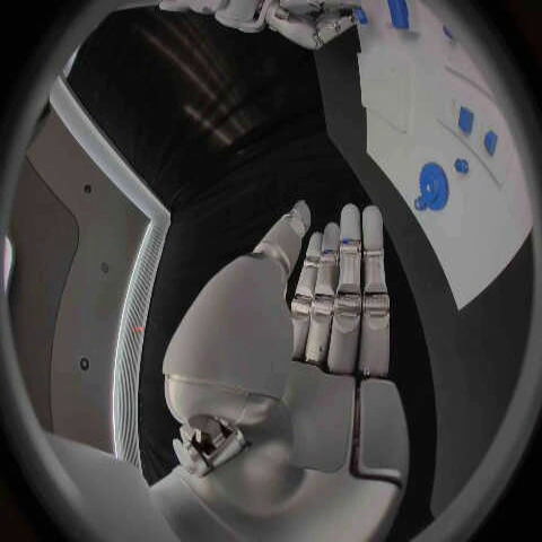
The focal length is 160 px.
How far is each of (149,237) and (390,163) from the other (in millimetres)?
1705

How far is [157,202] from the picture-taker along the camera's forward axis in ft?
4.175

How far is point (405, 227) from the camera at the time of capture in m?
0.267

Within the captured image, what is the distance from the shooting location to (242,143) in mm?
1153

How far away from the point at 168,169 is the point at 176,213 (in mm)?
382

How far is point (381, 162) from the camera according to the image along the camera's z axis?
287mm

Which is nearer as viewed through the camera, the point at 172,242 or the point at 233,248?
the point at 233,248

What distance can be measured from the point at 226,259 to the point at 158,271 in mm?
873

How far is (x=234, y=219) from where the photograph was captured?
0.919 m

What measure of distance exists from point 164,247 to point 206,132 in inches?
37.37

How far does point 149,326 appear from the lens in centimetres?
100.2

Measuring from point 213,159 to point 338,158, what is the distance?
1.076 m

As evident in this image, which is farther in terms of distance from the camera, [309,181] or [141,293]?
[141,293]

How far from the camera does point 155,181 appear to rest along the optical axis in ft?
4.037

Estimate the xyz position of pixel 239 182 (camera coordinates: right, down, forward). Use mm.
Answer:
(-235, -516, 1028)

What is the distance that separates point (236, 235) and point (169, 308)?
2.169 ft

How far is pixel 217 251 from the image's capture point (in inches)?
35.32

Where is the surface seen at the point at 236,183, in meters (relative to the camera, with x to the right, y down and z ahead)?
(-0.264, -0.518, 1.045)

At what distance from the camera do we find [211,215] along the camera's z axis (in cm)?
105.7

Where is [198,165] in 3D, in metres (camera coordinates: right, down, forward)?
(-0.705, -0.805, 1.227)
